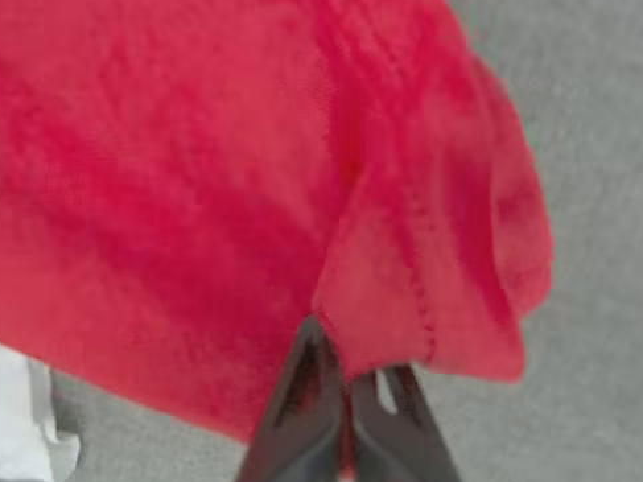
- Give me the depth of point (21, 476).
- Looks like 7.5 in.
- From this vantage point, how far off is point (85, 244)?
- Close to 6.2 in.
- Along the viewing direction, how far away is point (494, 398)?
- Around 7.1 in.
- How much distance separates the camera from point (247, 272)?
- Point (247, 272) sits about 5.9 in away.
